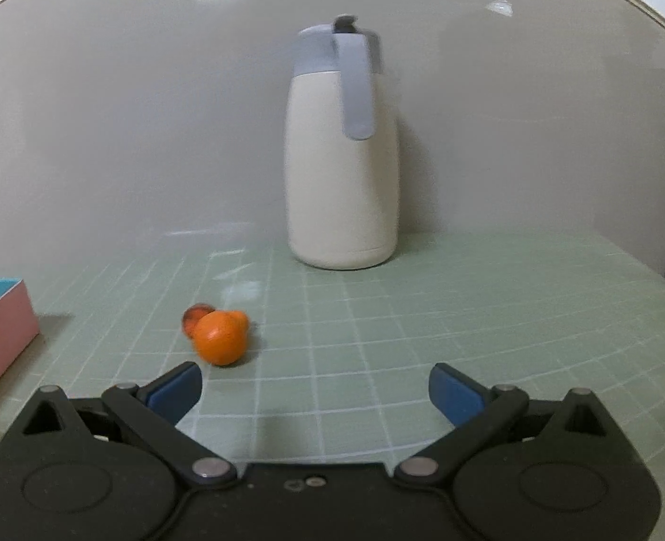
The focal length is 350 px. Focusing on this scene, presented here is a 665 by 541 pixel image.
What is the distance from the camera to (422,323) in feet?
0.941

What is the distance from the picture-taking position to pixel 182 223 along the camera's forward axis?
0.476 meters

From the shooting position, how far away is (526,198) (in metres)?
0.507

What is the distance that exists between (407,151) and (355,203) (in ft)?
0.564

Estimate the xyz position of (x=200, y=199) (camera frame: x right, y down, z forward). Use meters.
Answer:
(-0.185, -0.102, 0.467)

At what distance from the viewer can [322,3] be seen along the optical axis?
37.9cm

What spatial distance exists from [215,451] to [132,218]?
42.1 cm

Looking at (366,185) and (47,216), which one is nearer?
(366,185)

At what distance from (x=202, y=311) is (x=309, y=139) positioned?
199mm

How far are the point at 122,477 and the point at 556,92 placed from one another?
66.1cm

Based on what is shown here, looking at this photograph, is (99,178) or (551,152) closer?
(99,178)

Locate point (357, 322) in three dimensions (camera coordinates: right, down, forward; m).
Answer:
(0.021, 0.043, 0.290)

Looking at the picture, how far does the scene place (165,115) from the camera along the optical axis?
16.45 inches

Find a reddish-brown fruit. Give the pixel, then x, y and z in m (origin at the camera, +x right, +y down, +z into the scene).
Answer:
(195, 315), at (-0.104, 0.034, 0.252)

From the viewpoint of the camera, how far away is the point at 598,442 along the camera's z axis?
5.3cm

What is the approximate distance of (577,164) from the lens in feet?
1.615

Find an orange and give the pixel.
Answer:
(220, 337)

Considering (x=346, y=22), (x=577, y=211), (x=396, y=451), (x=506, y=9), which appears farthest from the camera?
(x=577, y=211)

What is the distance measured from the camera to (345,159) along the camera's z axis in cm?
33.5

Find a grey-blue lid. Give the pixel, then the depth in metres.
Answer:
[315, 53], 0.308 metres
